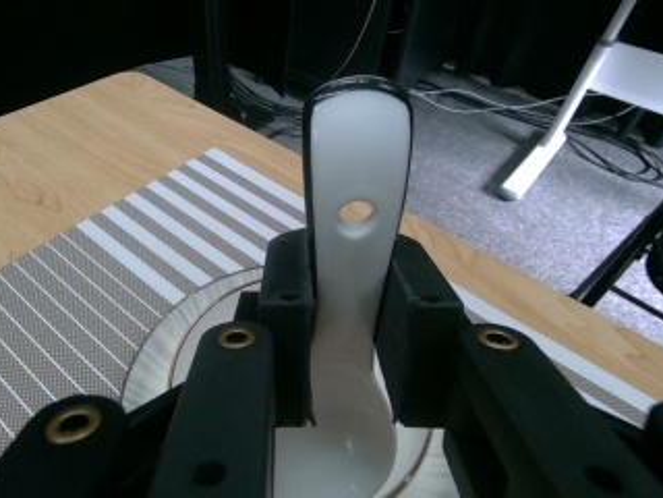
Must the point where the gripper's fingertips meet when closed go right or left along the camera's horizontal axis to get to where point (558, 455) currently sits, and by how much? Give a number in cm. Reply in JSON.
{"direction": "right", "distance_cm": 2.5}

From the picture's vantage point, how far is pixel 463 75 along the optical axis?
6.753 ft

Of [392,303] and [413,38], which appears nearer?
[392,303]

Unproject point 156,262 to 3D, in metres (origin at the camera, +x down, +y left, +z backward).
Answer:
(0.010, 0.129, -0.321)

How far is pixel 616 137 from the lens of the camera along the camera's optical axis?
1.81m

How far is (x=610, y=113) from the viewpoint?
1811mm

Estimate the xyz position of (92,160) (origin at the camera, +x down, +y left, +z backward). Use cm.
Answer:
(-8.0, 21.7, -39.1)

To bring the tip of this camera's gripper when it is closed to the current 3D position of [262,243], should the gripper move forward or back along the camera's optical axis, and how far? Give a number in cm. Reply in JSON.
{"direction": "forward", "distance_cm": 23.5}

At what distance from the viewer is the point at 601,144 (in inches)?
69.91

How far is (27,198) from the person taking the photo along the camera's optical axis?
34.9cm

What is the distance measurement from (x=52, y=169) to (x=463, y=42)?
2.00 meters

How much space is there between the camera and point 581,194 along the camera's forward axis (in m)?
1.53

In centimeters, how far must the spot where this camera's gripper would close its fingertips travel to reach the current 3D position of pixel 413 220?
28.8

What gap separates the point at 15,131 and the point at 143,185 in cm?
15.6

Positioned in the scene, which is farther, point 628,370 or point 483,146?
point 483,146

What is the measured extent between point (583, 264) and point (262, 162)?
3.830ft

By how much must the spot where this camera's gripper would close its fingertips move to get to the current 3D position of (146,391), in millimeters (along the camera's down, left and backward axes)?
(69, 98, -119)

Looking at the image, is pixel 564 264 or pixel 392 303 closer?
pixel 392 303

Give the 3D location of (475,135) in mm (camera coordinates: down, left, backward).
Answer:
(-419, -530, -1713)

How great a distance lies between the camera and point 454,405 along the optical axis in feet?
0.26

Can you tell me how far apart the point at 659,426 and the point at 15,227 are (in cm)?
39.0

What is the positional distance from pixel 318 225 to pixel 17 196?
0.37 metres

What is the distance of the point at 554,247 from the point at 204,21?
3.783ft

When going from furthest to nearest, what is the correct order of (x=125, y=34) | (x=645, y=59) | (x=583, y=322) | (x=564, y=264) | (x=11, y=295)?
(x=645, y=59) > (x=564, y=264) > (x=125, y=34) > (x=583, y=322) > (x=11, y=295)

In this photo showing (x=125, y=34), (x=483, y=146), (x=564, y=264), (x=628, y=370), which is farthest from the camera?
(x=483, y=146)

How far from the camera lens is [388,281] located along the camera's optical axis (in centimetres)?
9.0

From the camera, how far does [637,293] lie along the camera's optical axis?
4.050 ft
